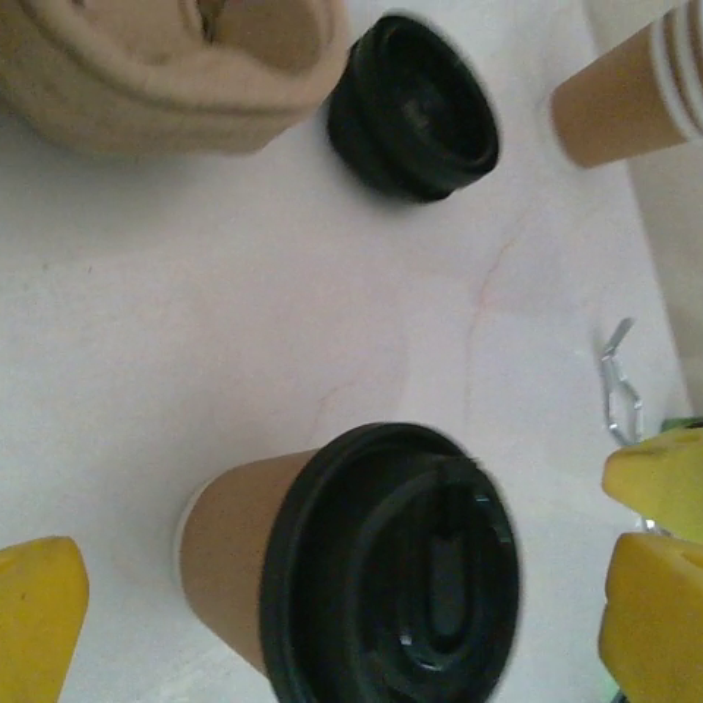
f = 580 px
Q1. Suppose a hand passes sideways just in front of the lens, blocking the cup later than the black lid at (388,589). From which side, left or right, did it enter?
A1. left

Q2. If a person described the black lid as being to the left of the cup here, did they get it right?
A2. yes

